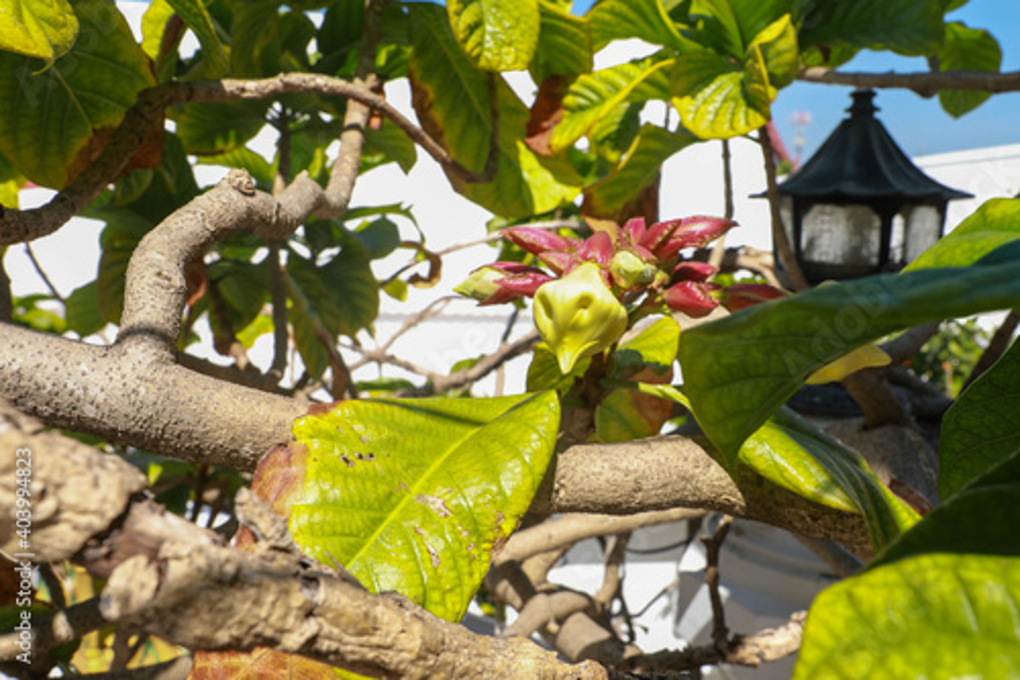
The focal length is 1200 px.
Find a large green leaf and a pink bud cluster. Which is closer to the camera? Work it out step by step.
Large green leaf: at (417, 489), depth ≈ 40.7 cm
Pink bud cluster: at (617, 262), depth ≈ 45.2 cm
Depths: 40.7 < 45.2
Closer to the camera: large green leaf
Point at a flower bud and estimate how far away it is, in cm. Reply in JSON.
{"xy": [578, 315], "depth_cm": 43.5}
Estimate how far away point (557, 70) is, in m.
0.67
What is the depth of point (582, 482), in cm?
42.7
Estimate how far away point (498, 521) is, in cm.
39.9
